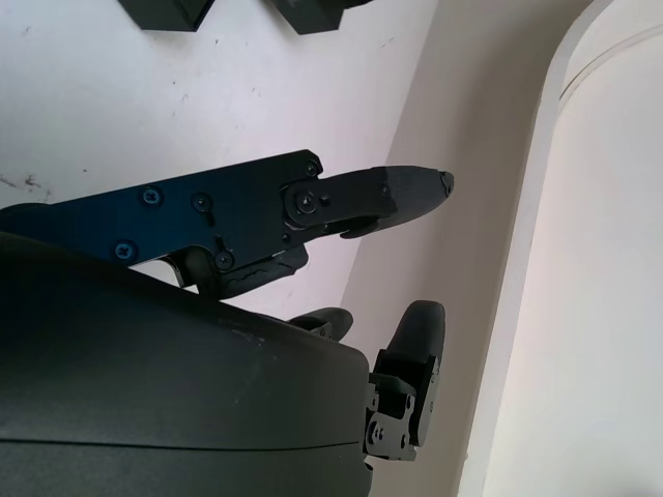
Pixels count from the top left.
- depth to the surface at [116, 98] (millimetres): 227
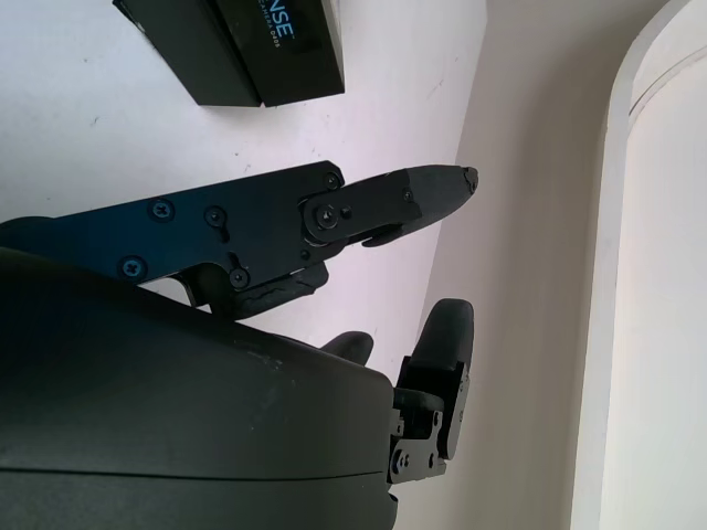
- depth to the surface at [538, 23] (millimetres): 720
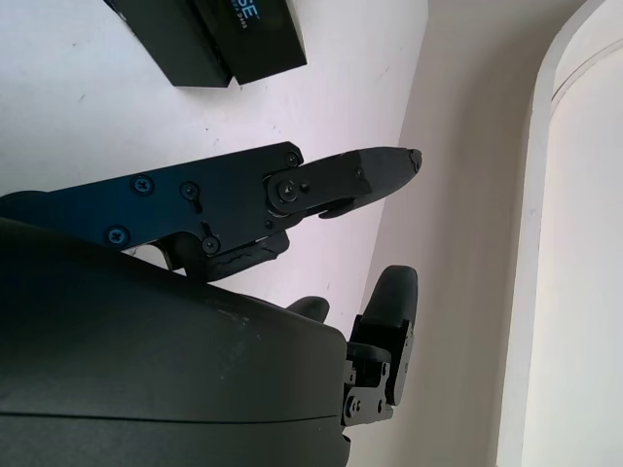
- depth to the surface at [317, 45] (millimetres): 382
